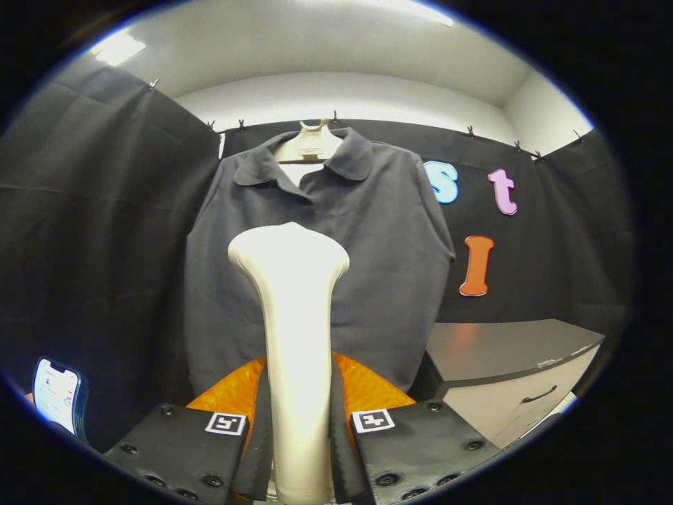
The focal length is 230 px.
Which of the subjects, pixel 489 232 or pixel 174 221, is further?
pixel 489 232

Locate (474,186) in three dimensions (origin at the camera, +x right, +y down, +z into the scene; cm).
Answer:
(77.1, -41.2, 105.5)

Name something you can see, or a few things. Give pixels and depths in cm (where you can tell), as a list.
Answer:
- dark grey collared shirt [379,231]: 35.7 cm
- phone [55,394]
- white garment steamer [291,308]: 12.3 cm
- white hanger [310,144]
- grey cabinet [512,351]

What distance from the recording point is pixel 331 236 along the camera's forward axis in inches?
14.14

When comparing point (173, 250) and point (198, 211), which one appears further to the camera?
point (198, 211)

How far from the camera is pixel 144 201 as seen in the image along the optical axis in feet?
2.101

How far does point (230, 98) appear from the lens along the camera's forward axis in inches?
64.59

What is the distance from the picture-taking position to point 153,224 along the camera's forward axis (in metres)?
0.706

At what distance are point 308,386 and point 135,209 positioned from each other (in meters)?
0.917

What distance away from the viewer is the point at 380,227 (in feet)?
1.174

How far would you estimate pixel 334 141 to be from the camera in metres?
0.425

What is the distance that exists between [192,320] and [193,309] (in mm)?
24

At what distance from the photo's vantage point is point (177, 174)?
841mm

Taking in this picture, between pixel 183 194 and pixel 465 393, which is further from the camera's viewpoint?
pixel 183 194

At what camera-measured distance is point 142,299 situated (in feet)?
2.019

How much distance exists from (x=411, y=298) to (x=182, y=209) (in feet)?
3.503

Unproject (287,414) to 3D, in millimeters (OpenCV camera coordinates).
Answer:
(-19, 88, 82)

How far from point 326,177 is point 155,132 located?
91.0cm
